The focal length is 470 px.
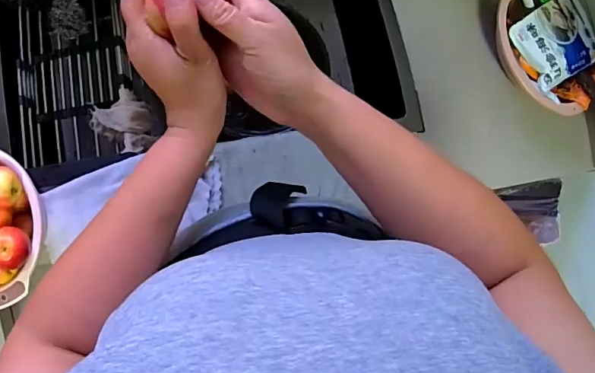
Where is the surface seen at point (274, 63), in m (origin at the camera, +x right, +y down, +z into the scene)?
(-0.014, -0.087, 0.325)

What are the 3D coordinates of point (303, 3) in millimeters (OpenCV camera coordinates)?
(28, -369, 904)

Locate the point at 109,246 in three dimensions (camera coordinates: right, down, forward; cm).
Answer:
(-14.3, 4.6, 33.4)

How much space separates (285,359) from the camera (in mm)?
208

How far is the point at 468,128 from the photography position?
75.1 centimetres

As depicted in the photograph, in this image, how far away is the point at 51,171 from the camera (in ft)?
2.285

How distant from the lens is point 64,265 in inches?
13.00

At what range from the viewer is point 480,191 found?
35.5 cm

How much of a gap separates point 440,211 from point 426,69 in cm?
43.0

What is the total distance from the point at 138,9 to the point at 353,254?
0.241 m

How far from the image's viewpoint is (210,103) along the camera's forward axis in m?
0.352

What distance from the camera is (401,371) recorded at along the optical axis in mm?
201

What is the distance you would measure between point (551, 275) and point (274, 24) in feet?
0.915

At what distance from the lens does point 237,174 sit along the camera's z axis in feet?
2.183

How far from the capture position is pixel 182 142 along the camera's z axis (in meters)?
0.357
